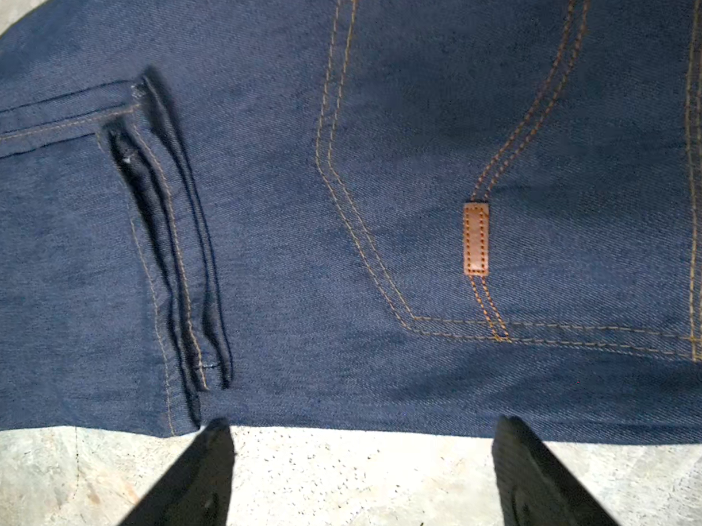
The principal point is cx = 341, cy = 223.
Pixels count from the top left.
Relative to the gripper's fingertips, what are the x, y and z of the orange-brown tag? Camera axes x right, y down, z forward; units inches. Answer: 2.0, -2.1, 2.6
